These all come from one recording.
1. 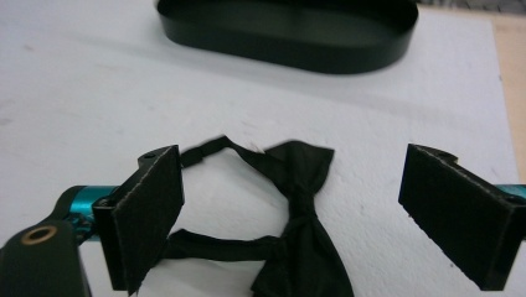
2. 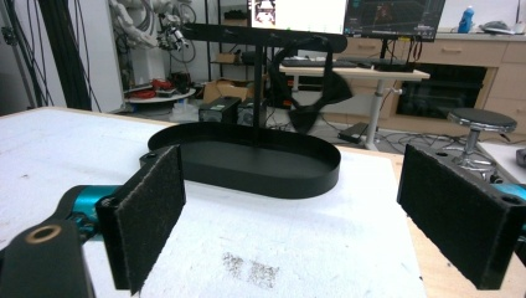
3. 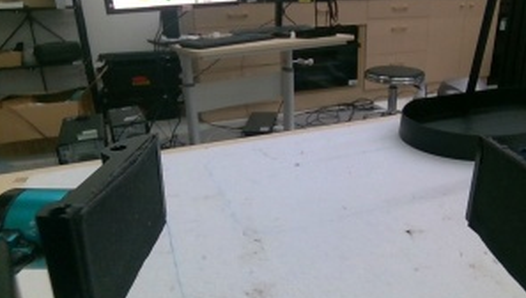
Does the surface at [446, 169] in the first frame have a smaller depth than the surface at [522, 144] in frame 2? Yes.
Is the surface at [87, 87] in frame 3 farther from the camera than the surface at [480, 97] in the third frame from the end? Yes.
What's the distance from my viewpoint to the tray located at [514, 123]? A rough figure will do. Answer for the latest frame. 51 cm.
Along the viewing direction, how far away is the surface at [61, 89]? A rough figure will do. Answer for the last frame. 276 cm.
